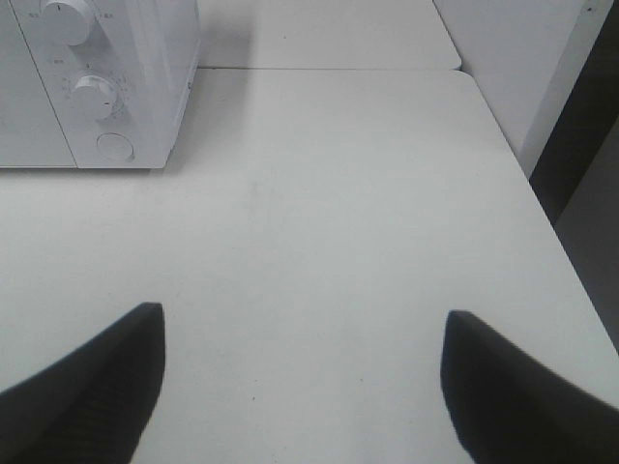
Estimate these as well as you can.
Along the image's vertical axis, the microwave at 98,72 is displaced from the round button at 114,147 in this direction: up.
To bring the microwave at 98,72 to the horizontal middle of the image, push it to the right.
The correct sideways move for the gripper to line up with the round button at 114,147 is to the left.
